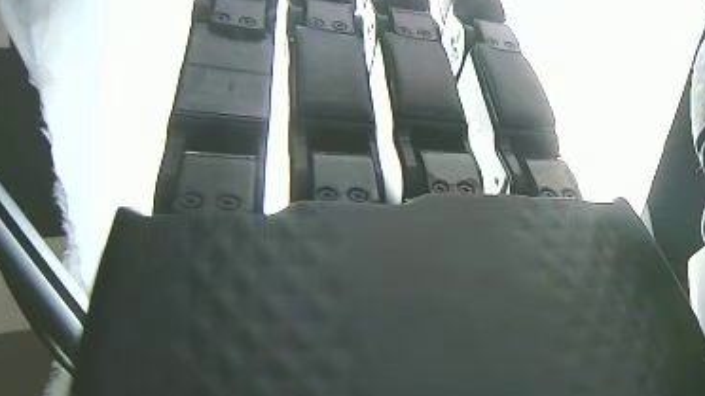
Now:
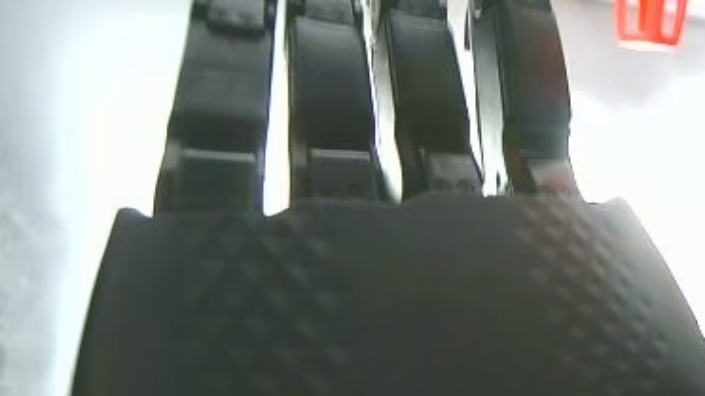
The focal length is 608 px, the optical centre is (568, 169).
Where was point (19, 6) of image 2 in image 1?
out of view
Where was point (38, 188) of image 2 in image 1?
out of view
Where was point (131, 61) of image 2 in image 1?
out of view
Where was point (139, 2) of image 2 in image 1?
out of view
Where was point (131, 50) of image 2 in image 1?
out of view
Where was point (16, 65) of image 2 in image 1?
out of view
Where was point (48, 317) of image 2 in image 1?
out of view
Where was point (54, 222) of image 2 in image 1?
out of view
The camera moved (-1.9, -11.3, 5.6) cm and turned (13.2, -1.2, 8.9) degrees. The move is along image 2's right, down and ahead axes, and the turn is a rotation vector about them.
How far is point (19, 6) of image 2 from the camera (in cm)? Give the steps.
Match in image 1: out of view, so can't triangulate
Depth ≈ 25.3 cm
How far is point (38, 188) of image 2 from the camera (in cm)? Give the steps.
Match in image 1: out of view, so can't triangulate
Depth ≈ 27.5 cm
